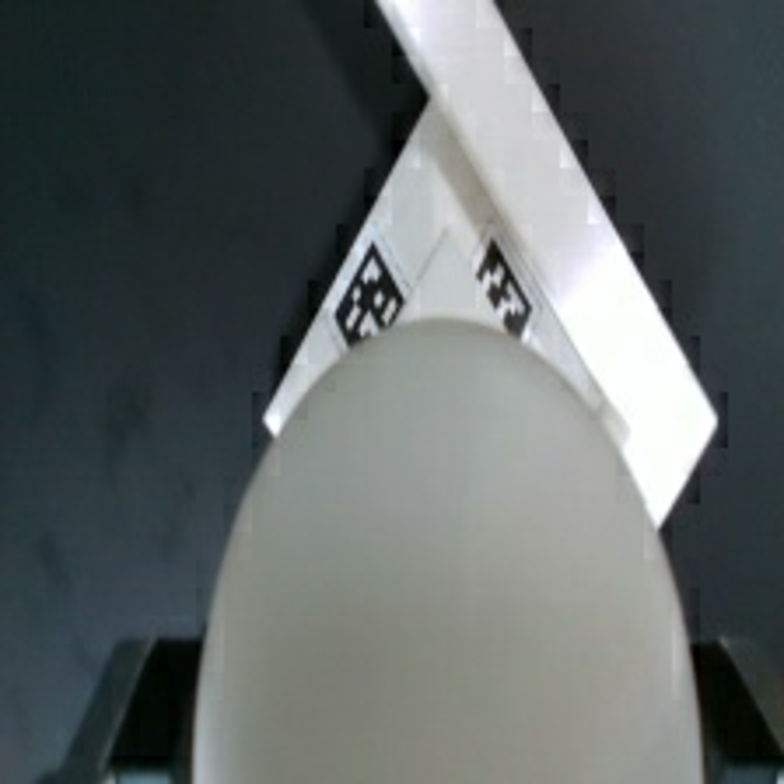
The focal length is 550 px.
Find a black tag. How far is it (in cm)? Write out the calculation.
Position in the image: (372, 299)
Endpoints: (337, 308), (390, 281)
Apparent size = √((390 - 337)² + (308 - 281)²) = 59 px
Physical size ≈ 2.0 cm
Distance from the camera = focal length · physical size / apparent size = 550 · 2.0 / 59 = 18.6 cm
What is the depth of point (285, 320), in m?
0.201
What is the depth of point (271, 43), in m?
0.190
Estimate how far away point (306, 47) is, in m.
0.191
